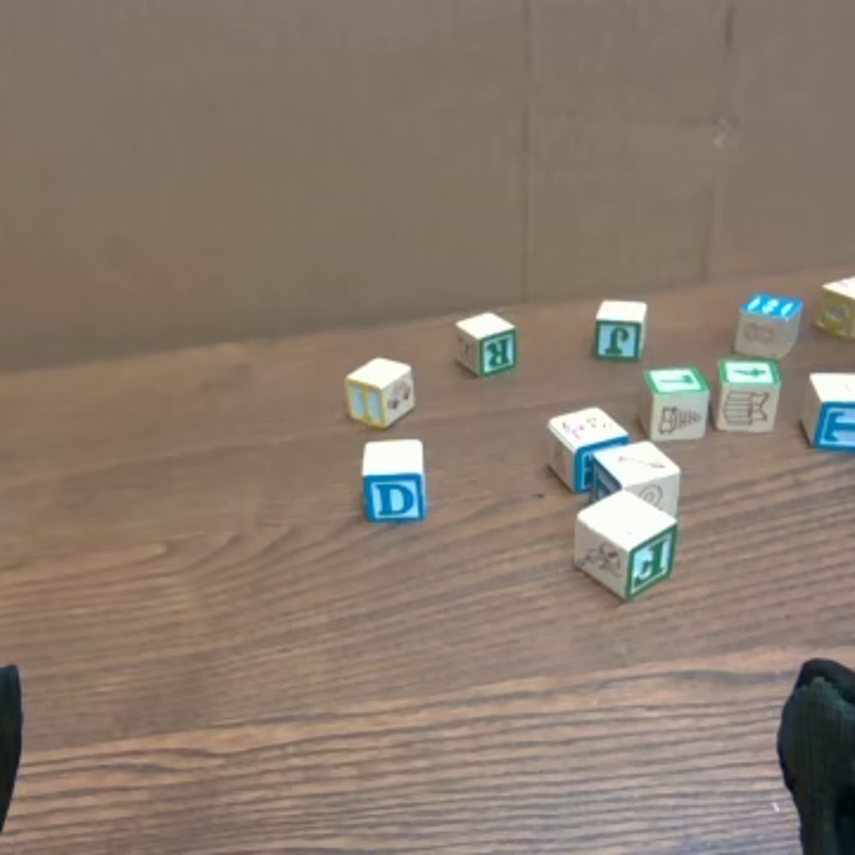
Q: So that the arms' paths don't cross, which object should the right-hand arm in the image handle, the blue-faced cube at [839, 416] or the letter cube at [623, 530]?
A: the blue-faced cube
Q: If someone accidentally deleted half the image and the letter cube at [623, 530] vanished, which half went, left or right?
A: right
